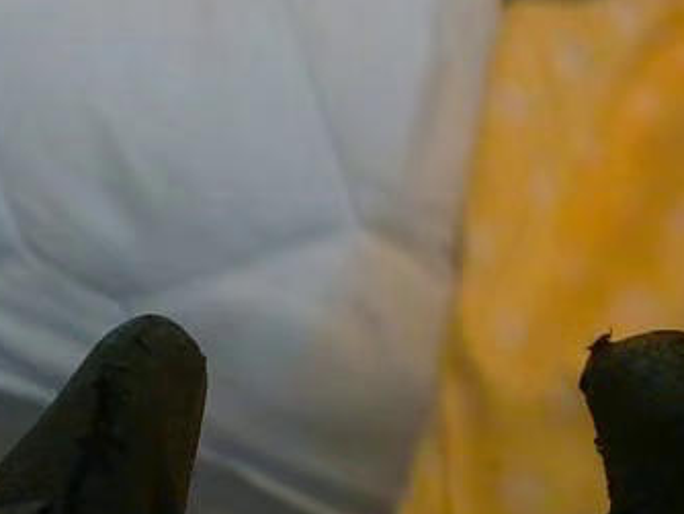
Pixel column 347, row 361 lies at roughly 27.6 centimetres from the camera.
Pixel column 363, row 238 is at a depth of 27.1 centimetres.
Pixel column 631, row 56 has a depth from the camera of 26.3 centimetres.
